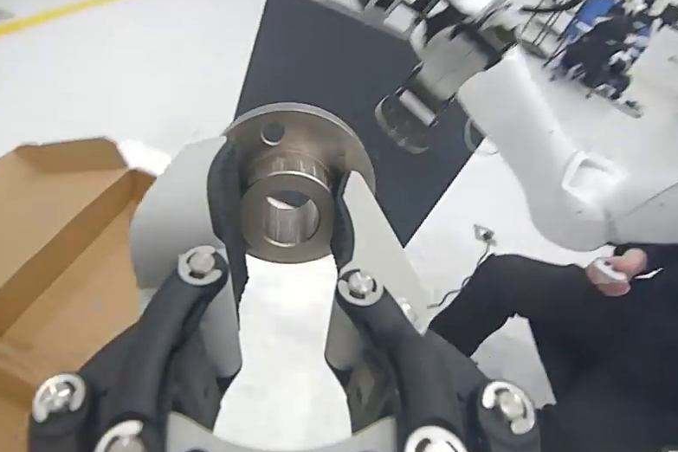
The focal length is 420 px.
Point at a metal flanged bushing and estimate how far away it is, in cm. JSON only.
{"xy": [297, 153], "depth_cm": 13.1}
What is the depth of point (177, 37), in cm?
284.5
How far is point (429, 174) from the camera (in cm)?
129.2
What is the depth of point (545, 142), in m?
0.514
